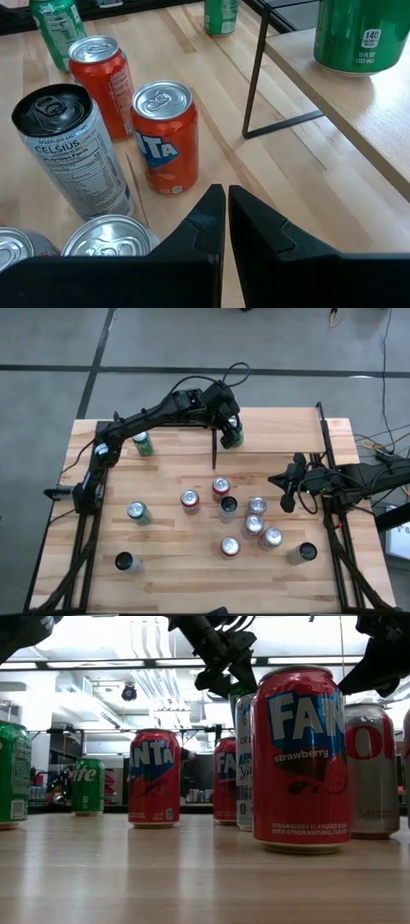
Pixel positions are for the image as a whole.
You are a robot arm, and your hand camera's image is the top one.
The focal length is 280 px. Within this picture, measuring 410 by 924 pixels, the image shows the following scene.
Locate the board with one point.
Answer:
[378,111]

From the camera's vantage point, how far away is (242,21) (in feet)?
1.981

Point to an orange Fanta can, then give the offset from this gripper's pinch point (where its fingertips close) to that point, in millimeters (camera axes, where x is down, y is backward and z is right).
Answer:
(165, 136), offset (-33, -138, -45)

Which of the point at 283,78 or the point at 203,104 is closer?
the point at 203,104

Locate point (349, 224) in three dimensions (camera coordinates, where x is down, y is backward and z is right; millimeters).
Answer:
(79, -310, 161)

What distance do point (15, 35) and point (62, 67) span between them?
0.644 ft

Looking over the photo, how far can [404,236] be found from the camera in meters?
0.301

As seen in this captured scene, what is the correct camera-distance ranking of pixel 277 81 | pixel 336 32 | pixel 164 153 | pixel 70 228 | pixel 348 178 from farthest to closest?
pixel 277 81
pixel 348 178
pixel 70 228
pixel 164 153
pixel 336 32

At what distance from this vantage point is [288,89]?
1.496ft

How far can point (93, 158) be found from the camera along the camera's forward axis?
21.0 centimetres

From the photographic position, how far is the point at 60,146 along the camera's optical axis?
0.609ft

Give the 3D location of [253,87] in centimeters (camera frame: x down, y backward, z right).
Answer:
(-7.7, -32.2, 5.6)

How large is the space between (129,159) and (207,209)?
300 mm

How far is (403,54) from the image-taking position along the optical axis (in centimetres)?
26.1

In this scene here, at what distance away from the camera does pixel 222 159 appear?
1.199ft

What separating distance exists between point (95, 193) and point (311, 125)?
309 mm

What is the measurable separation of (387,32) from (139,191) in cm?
28.2

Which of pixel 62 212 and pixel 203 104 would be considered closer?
pixel 62 212

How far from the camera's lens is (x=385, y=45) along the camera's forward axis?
0.663ft
